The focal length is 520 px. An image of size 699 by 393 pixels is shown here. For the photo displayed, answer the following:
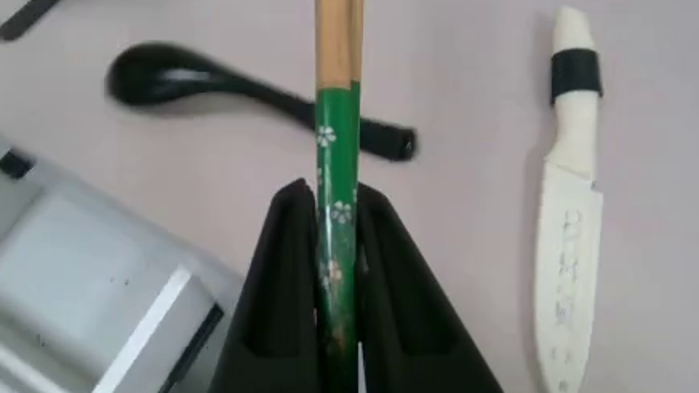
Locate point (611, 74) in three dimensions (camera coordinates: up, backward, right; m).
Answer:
(0.059, -0.268, 0.126)

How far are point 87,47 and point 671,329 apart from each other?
294 millimetres

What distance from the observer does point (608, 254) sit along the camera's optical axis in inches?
8.97

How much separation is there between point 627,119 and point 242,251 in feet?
0.618

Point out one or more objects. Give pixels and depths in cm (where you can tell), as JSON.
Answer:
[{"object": "knife", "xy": [568, 245], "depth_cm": 21.9}, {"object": "chopsticks", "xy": [333, 21]}]

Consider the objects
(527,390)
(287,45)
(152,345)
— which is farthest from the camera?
(152,345)

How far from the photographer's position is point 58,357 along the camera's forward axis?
1.952 feet

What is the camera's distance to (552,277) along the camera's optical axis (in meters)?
0.215

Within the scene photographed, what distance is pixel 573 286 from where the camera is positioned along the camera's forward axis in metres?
0.213

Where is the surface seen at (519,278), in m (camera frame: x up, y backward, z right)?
(-0.034, -0.222, 0.069)

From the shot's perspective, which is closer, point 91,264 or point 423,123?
point 423,123

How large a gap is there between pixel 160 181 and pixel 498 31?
0.184 meters

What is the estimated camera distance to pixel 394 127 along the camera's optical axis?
0.240 m

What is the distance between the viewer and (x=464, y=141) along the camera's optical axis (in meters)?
0.248

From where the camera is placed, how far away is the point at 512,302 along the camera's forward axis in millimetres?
217

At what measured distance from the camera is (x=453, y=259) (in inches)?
8.80

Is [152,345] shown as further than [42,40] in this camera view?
Yes

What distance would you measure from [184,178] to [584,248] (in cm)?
17.1
